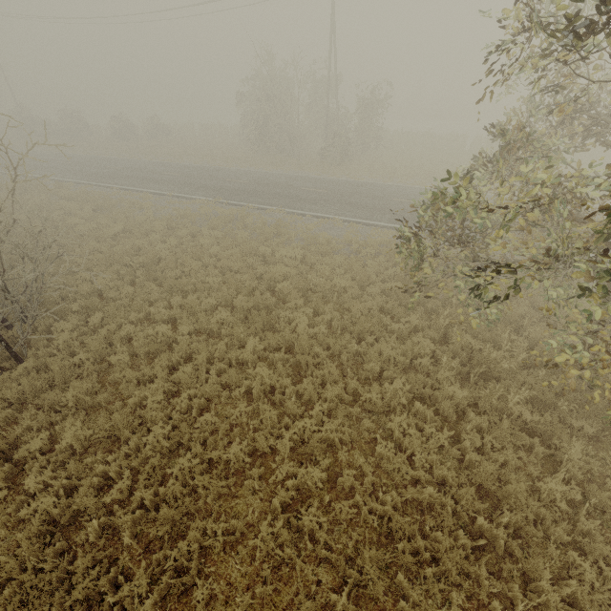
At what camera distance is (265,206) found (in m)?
17.4

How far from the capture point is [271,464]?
5828 mm

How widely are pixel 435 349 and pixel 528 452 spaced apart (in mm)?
3007

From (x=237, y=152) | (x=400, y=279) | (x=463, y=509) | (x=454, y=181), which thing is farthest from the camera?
(x=237, y=152)

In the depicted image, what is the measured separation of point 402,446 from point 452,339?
3.34m

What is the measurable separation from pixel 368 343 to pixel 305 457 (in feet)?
12.1

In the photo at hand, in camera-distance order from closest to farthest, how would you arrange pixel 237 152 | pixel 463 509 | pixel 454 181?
pixel 454 181, pixel 463 509, pixel 237 152

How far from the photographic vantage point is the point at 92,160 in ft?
89.0

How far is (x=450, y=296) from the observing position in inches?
275

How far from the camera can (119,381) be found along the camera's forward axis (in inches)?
297

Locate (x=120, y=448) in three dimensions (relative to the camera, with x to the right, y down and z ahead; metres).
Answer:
(-3.69, 2.85, 6.11)

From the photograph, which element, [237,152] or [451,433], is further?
[237,152]

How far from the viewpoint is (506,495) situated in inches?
214

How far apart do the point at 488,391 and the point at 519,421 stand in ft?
2.72

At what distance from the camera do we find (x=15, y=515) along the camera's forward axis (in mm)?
5488

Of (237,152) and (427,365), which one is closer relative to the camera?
(427,365)

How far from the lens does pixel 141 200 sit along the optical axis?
19094 millimetres

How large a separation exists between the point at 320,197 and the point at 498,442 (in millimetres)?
15623

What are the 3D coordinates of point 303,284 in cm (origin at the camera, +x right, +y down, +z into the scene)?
(-8, -74, 1052)

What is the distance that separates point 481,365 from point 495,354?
0.73 meters

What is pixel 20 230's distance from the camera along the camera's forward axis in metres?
15.1

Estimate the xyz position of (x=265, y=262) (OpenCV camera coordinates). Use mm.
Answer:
(-1672, -1833, 12891)

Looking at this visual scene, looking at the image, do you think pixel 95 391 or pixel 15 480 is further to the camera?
pixel 95 391
